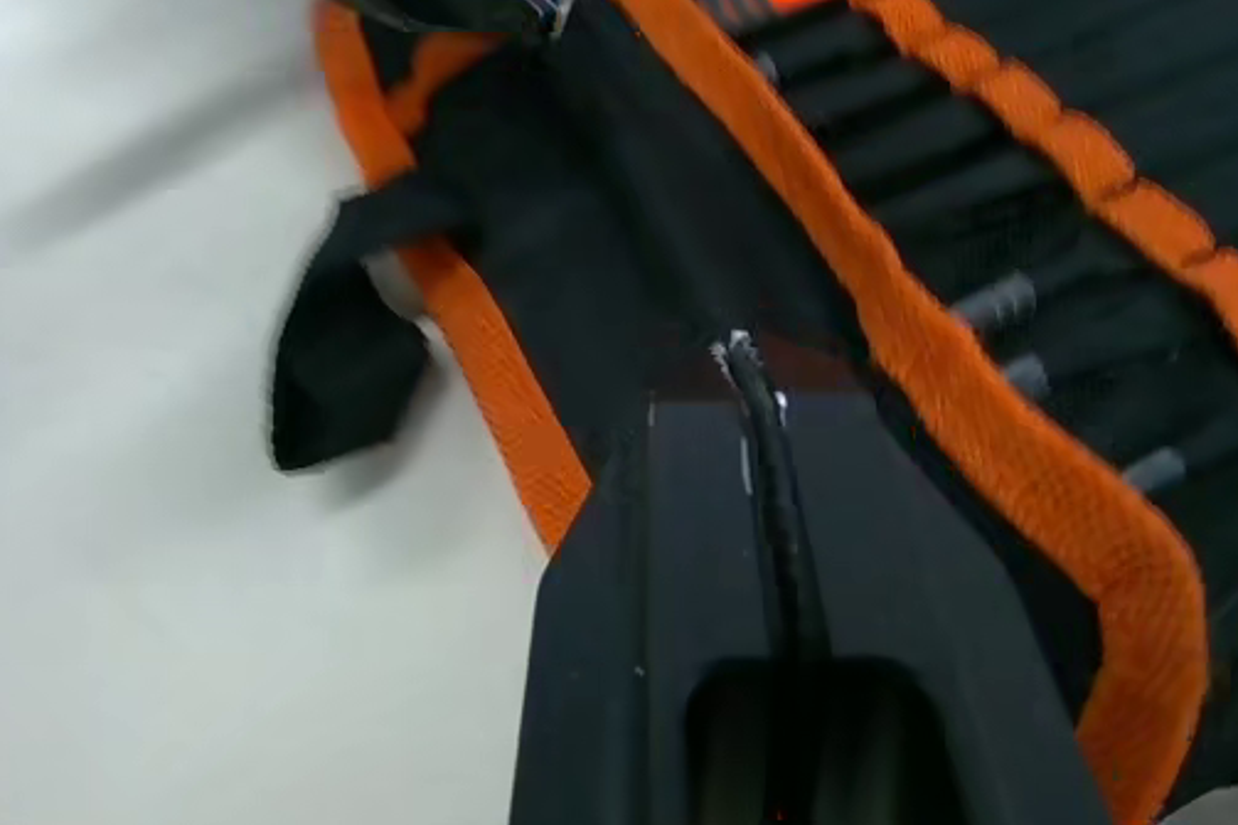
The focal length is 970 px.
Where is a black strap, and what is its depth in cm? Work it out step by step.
Position in the image: (348, 358)
Opposite edges: (293, 303), (424, 346)
Size in pixels = √((424 − 293)² + (346 − 303)²) = 138 px
Physical size ≈ 2.0 cm
Depth = focal length × physical size ÷ size in pixels = 970 × 2.0 ÷ 138 = 14.1 cm
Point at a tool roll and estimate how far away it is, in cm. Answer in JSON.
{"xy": [1037, 146], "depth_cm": 15.9}
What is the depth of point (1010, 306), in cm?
14.1
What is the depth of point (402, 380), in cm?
13.8
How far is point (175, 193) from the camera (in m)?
0.16
